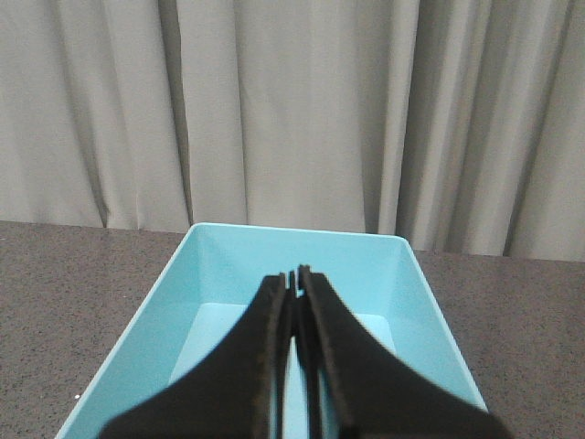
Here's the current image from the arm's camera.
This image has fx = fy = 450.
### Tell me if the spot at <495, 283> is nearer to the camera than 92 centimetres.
yes

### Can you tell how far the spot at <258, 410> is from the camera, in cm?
6.1

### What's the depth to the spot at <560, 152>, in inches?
26.2

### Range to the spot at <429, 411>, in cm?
6.1

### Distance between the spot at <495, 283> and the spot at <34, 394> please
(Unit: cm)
56.5

